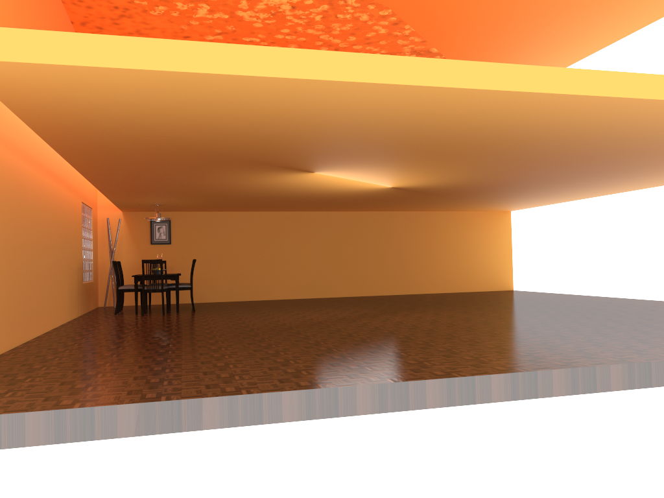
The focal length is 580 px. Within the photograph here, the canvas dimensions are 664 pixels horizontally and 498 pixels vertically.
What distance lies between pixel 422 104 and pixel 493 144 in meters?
1.64

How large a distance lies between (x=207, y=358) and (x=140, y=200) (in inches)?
201

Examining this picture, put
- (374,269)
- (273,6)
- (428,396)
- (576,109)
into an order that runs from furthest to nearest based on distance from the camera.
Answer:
(374,269) → (273,6) → (576,109) → (428,396)

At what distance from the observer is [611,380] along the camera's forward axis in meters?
3.64

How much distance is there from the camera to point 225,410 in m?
3.03

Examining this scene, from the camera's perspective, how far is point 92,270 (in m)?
9.79

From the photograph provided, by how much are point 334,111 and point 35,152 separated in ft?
12.4

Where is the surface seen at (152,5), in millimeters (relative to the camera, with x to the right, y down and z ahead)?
(-2410, -3261, 7701)

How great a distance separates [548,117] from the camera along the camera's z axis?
4215mm

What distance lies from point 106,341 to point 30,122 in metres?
2.27

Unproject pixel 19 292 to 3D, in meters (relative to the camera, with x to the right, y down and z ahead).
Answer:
(-2.90, 0.41, 5.32)

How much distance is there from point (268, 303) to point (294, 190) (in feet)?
9.56

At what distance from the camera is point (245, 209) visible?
1068 centimetres

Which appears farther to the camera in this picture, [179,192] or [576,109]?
[179,192]

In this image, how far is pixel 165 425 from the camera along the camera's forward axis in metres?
2.95

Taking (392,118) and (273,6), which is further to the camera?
(273,6)

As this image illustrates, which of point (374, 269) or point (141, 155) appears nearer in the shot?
point (141, 155)

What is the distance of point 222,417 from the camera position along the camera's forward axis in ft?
9.93

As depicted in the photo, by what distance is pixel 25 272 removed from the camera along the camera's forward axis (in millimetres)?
5557

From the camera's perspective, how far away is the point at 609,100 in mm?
3798

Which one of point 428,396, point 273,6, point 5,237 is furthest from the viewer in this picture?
point 273,6

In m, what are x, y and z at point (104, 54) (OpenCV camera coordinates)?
(-1.16, -0.99, 2.93)

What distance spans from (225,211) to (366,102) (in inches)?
294
